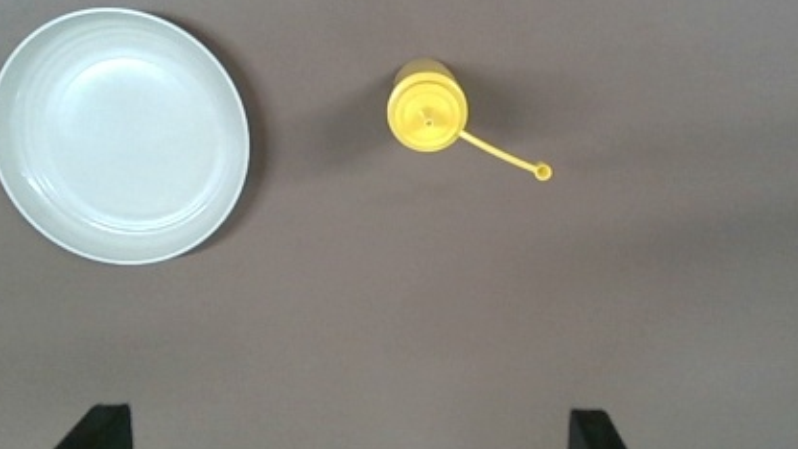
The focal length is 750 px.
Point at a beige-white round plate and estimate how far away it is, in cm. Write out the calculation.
Pixel: (119, 129)
Opposite edges: (118, 10), (118, 263)
Size in the image = 263 - 10 = 253 px
True size ~ 19.6 cm
Depth = focal length * true size / size in the image = 750 * 19.6 / 253 = 58.1 cm
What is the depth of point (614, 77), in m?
0.57
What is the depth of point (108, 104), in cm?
57.2
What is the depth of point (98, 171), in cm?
58.2
